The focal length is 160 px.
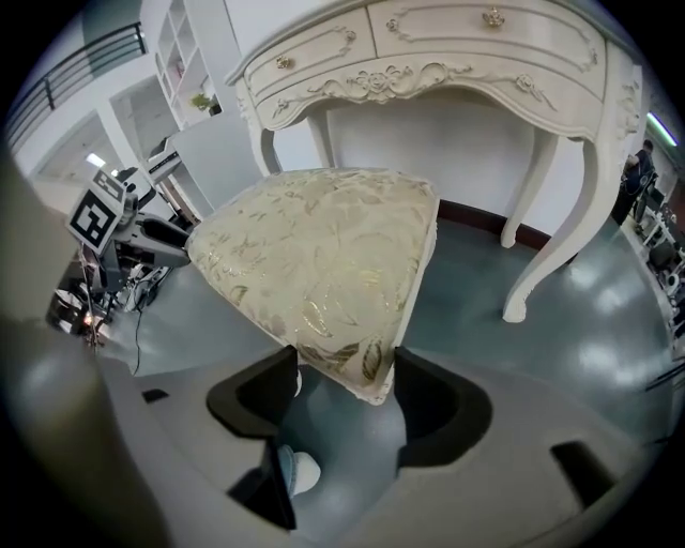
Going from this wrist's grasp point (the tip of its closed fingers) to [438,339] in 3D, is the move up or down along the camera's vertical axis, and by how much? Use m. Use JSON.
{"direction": "down", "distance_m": 0.179}

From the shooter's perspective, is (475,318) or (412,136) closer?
(475,318)

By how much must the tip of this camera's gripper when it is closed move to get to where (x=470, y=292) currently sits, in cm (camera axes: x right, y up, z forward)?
(47.1, -3.9, 39.8)

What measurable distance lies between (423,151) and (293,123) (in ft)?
1.757

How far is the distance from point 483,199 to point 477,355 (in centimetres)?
63.9

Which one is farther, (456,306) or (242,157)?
(242,157)

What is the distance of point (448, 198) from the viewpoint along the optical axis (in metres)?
0.654

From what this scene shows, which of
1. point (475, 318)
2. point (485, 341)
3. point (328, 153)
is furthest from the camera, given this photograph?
point (328, 153)

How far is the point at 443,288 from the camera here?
0.541 metres

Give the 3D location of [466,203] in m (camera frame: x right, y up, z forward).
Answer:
(0.566, 0.301, 0.619)

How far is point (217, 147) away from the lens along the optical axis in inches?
25.36

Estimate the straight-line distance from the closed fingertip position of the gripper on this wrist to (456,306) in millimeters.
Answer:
562

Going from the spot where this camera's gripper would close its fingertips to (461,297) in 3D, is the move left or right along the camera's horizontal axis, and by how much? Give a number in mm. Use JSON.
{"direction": "right", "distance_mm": 431}

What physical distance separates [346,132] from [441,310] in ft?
2.969

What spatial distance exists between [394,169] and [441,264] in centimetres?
50.7

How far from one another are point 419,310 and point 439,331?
0.097 meters

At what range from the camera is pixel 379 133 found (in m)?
0.593

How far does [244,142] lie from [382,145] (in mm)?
852

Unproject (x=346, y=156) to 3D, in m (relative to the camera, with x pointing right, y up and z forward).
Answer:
(0.005, 0.609, 0.776)

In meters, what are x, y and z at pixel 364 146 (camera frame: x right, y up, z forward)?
(0.094, 0.604, 0.680)

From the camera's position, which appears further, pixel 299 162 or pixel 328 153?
pixel 299 162

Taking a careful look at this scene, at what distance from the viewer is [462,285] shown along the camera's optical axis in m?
0.527

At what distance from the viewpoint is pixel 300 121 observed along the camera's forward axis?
348 mm

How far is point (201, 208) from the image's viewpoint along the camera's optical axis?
1.056m

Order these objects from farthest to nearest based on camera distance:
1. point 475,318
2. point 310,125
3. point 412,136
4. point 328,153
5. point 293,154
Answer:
1. point 293,154
2. point 328,153
3. point 310,125
4. point 412,136
5. point 475,318

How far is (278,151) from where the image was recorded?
955 mm

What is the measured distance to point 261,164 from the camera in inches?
19.33
